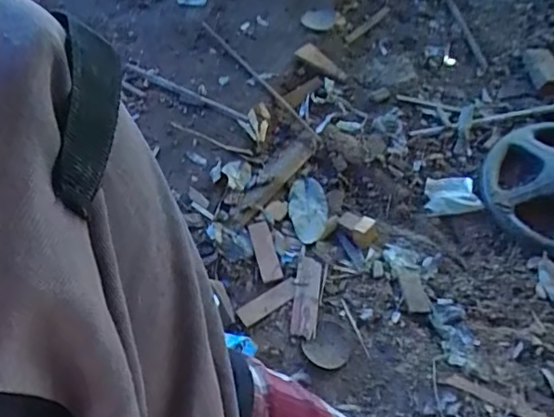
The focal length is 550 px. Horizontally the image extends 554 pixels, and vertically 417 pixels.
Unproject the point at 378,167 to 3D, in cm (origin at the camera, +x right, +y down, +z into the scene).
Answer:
(24.7, -10.0, 136.3)

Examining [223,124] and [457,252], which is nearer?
[457,252]

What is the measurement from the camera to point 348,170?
1340 millimetres

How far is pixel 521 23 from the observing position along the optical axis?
5.861ft

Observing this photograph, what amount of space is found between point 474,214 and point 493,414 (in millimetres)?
470

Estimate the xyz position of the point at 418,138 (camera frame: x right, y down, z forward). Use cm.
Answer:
(36.4, -17.9, 144.4)

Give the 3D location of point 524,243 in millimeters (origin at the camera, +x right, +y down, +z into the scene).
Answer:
(547, 77, 1243)

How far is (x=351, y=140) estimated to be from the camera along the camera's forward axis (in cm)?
142.7

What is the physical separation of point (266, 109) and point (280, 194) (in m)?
0.262

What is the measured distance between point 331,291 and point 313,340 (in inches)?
4.45

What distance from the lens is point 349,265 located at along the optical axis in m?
1.208

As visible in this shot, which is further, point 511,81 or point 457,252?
point 511,81

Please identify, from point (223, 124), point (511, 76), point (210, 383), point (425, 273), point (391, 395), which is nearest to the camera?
point (210, 383)

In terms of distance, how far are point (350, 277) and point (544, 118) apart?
728mm

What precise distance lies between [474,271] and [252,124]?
0.621 metres

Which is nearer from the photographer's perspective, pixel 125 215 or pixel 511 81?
pixel 125 215

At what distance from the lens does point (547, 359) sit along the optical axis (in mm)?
1057

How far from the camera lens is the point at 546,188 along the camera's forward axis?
1285 mm

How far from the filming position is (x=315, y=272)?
117.7 centimetres

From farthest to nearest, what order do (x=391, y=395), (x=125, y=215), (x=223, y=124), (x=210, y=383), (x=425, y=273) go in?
(x=223, y=124)
(x=425, y=273)
(x=391, y=395)
(x=210, y=383)
(x=125, y=215)

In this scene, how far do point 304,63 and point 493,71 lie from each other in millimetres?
545

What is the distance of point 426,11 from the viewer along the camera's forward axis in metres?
1.730

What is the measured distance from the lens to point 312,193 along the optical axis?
131.5 cm
